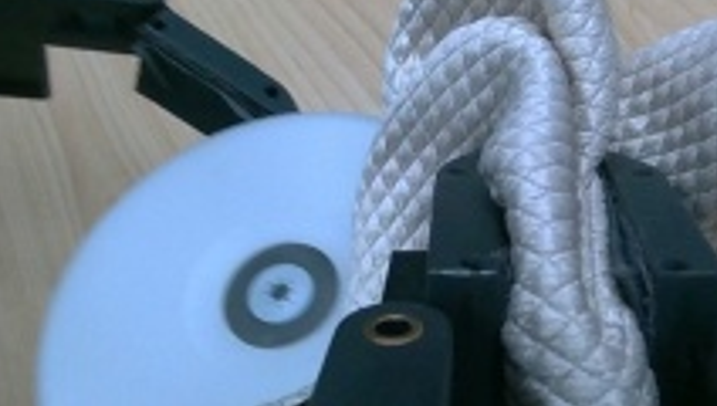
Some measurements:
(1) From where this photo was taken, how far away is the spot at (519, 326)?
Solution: Looks like 8 cm.
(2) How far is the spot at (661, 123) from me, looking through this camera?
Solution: Depth: 10 cm.
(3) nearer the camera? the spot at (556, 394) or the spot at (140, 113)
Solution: That would be the spot at (556, 394).
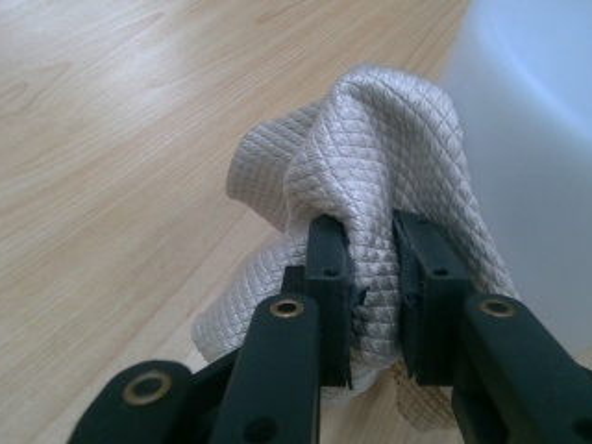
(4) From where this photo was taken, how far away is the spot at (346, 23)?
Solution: Looks like 28 cm.
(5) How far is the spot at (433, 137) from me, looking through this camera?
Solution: Depth: 8 cm.
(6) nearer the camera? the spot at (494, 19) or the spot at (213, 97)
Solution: That would be the spot at (494, 19).
